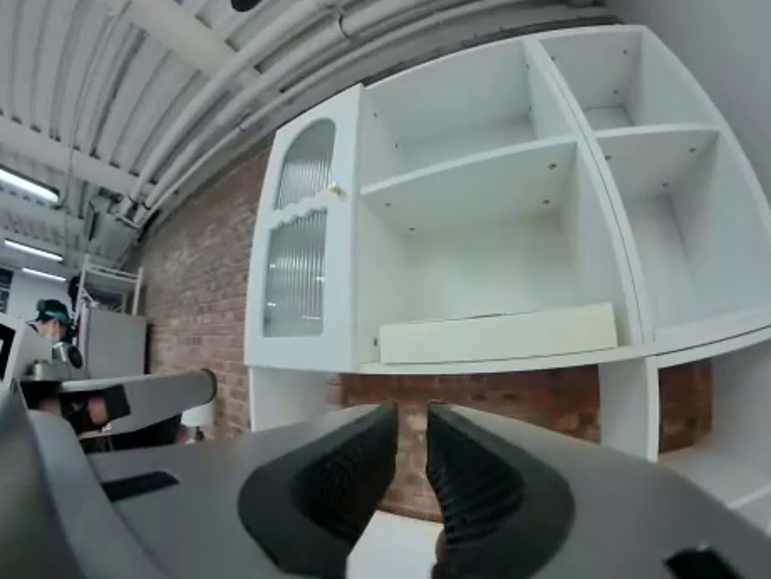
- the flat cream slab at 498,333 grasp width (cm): 6
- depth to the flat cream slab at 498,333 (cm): 32
